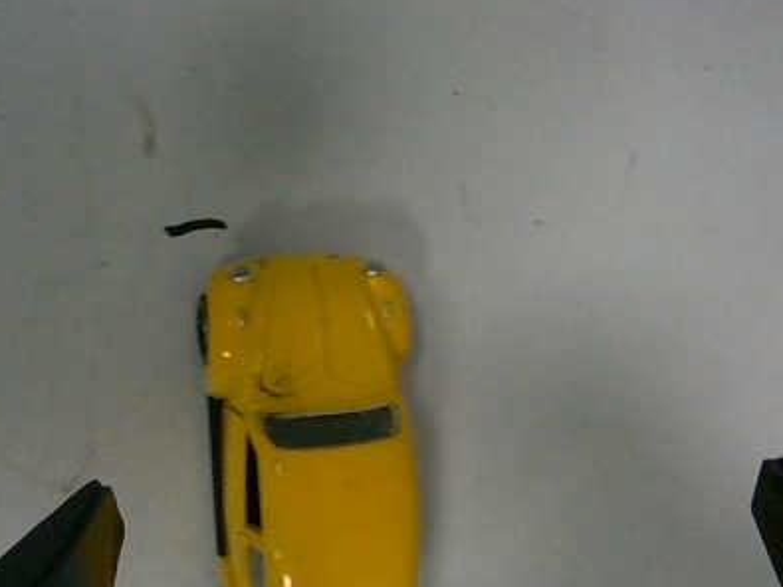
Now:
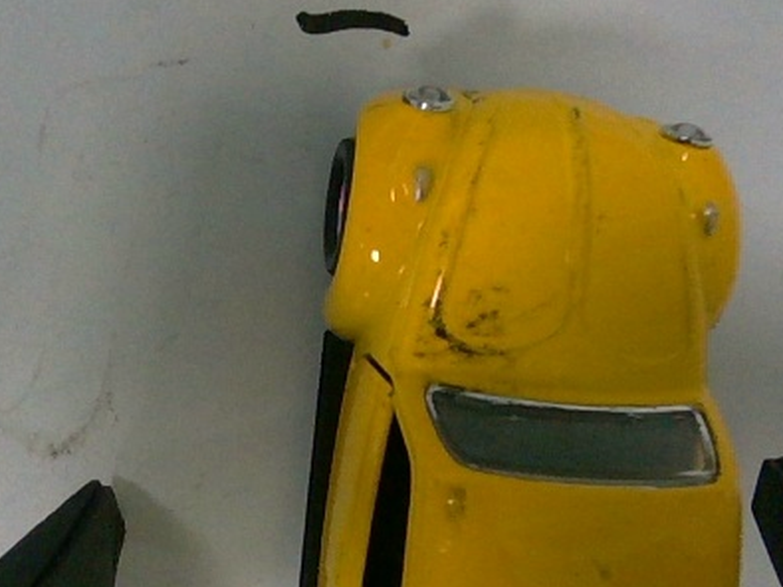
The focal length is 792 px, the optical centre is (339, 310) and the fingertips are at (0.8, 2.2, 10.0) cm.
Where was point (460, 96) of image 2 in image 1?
[257, 265]
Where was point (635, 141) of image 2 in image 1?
[346, 278]
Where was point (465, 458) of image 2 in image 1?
[282, 447]
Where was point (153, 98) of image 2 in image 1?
[92, 286]
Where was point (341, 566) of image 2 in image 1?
[234, 513]
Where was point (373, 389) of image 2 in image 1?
[236, 422]
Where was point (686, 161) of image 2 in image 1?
[373, 283]
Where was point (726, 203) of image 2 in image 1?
[397, 299]
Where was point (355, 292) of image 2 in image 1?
[220, 374]
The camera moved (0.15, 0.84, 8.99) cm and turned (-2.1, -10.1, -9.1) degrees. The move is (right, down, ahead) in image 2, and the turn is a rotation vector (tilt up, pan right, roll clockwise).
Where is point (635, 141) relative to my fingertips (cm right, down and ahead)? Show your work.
In image 1: (346, 278)
Lens distortion: small
Without the rotation = (346, 278) rotated by (2.1, 10.1, 9.1) degrees = (494, 261)
Parallax in x = 494 − 635 = -141 px
Pixels from centre = 494 − 339 = 155 px
Depth = (focal length × move right − pixels from centre × move ahead) / parallax = (792 × 0.15 − 155 × 8.99) / (-141) = (118.8 − 1393.45) / (-141) = -1274.65 / (-141) = 9.0 cm
Right of the camera = (x − centre x) × depth / focal length = (635 − 339) × 9.0 / 792 = 3.4 cm
Down from the camera = (y − centre y) × depth / focal length = (141 − 310) × 9.0 / 792 = -1.9 cm
Offset = (right, down, depth) − fingertips = (3.4, -1.9, 9.0) − (0.8, 2.2, 10.0) = (2.6, -4.1, -1.0) cm
Is that point where the fingertips would close? no
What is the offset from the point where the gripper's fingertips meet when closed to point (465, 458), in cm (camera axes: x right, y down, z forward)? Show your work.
In image 1: (282, 447)
Lens distortion: small
Without the rotation = (282, 447) rotated by (2.1, 10.1, 9.1) degrees = (403, 418)
Parallax in x = 403 − 465 = -62 px
Pixels from centre = 403 − 339 = 64 px
Depth = (focal length × move right − pixels from centre × move ahead) / parallax = (792 × 0.15 − 64 × 8.99) / (-62) = (118.8 − 575.36) / (-62) = -456.56 / (-62) = 7.4 cm
Right of the camera = (x − centre x) × depth / focal length = (465 − 339) × 7.4 / 792 = 1.2 cm
Down from the camera = (y − centre y) × depth / focal length = (458 − 310) × 7.4 / 792 = 1.4 cm
Offset = (right, down, depth) − fingertips = (1.2, 1.4, 7.4) − (0.8, 2.2, 10.0) = (0.4, -0.8, -2.6) cm
Is that point where the fingertips would close? no
